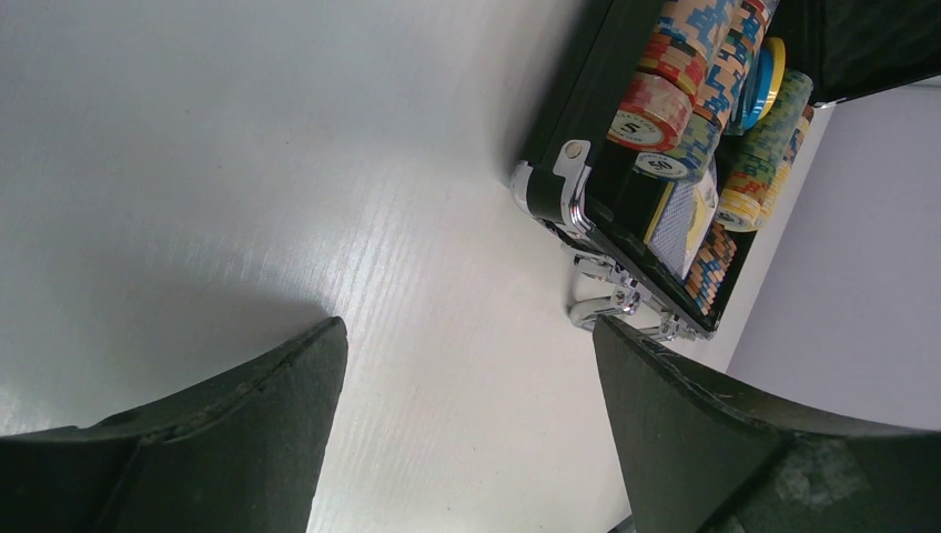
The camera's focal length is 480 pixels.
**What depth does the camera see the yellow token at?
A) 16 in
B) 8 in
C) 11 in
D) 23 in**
C

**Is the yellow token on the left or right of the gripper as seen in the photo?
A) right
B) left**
A

